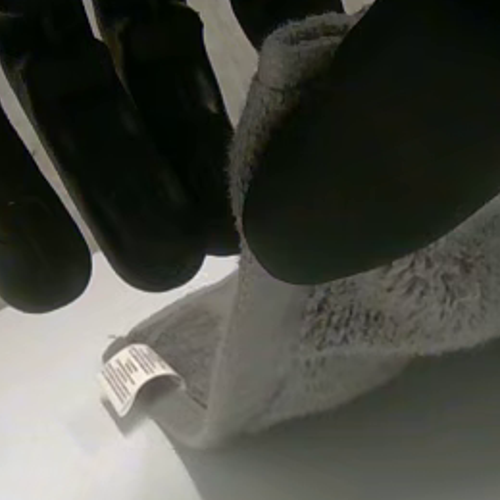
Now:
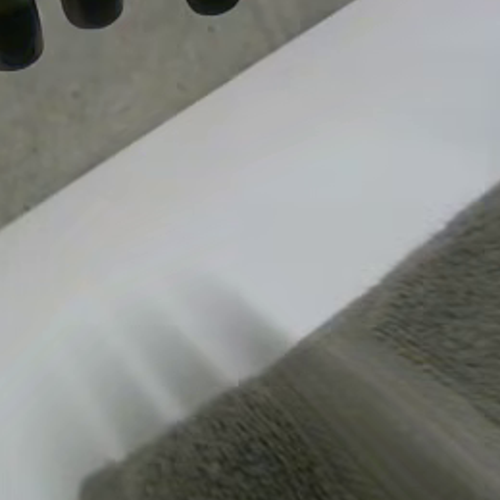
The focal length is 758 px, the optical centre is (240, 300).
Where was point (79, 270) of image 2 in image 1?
[116, 309]
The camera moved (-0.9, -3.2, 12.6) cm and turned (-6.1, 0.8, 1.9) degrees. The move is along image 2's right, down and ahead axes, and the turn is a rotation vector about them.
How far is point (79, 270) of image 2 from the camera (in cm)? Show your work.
Match in image 1: (116, 309)
Lens distortion: small
Without the rotation = (116, 309) rotated by (6.1, -0.8, -1.9) degrees = (104, 232)
Shift in y = 232 - 270 = -38 px
Pixels from centre = 232 - 300 = -68 px
Depth = (focal length · move down - pixels from centre · move ahead) / shift = (758 · (-3.2) - (-68) · 12.6) / (-38) = (-2425.6 - (-856.8)) / (-38) = -1568.8 / (-38) = 41.3 cm
